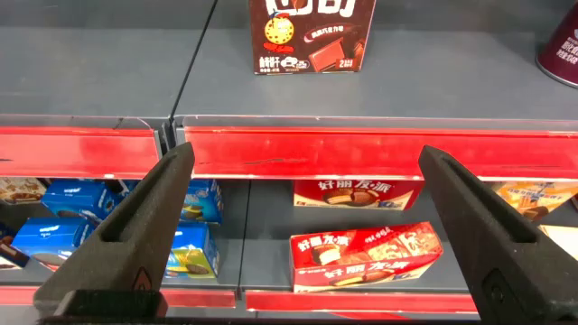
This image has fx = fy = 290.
I'm curious how long the red box seen at (x=352, y=257) is. (in mm) Number only. Answer: 226
